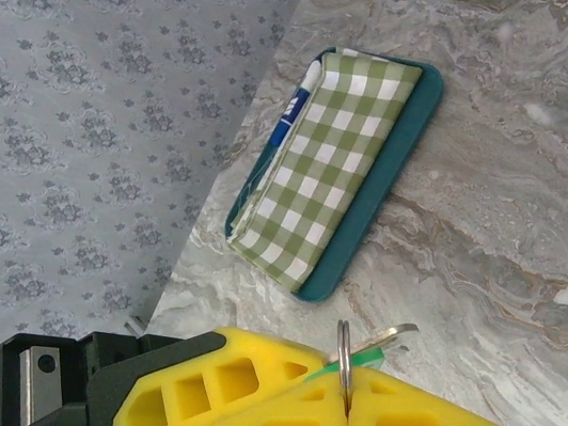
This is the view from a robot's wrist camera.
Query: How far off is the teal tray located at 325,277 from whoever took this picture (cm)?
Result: Close to 47.9 cm.
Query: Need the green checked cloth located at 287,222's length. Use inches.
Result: Best guess, 11.7 in.
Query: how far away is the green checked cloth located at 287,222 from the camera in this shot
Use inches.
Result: Roughly 21.0 in from the viewpoint.
